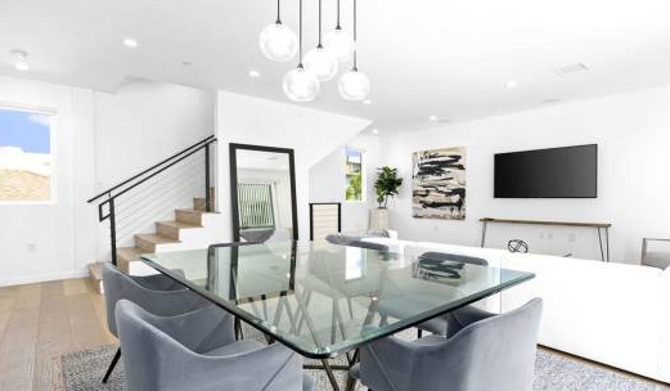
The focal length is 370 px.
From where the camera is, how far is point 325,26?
123 inches

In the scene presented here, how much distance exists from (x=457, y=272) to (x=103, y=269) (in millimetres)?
1884

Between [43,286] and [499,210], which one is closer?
[43,286]

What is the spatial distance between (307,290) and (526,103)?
17.3 feet

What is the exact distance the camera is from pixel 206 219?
4.84 m

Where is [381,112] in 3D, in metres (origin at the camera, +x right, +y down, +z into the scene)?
(0.79, -1.39, 6.17)

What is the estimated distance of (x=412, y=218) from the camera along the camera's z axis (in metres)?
7.89

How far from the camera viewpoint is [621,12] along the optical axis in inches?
110

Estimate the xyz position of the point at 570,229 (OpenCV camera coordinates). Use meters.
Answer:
(3.69, 0.54, 5.56)

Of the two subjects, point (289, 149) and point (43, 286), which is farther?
point (289, 149)

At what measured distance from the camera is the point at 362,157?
8390 millimetres

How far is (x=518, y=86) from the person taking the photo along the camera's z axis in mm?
4727

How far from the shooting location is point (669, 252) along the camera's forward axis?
179 inches

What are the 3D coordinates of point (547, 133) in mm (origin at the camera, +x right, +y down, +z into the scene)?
(3468, -1014, 5857)

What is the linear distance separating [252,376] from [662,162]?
19.4 ft

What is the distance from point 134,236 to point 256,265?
3.77 meters

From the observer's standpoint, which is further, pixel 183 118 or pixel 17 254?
pixel 183 118

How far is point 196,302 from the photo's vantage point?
217 centimetres

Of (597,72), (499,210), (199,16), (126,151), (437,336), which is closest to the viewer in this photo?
(437,336)

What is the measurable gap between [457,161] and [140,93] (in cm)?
547

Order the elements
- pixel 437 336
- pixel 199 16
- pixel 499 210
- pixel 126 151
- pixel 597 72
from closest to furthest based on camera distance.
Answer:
pixel 437 336, pixel 199 16, pixel 597 72, pixel 126 151, pixel 499 210

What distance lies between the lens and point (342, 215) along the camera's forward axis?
7.89 meters

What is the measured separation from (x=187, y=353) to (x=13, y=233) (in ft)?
16.2
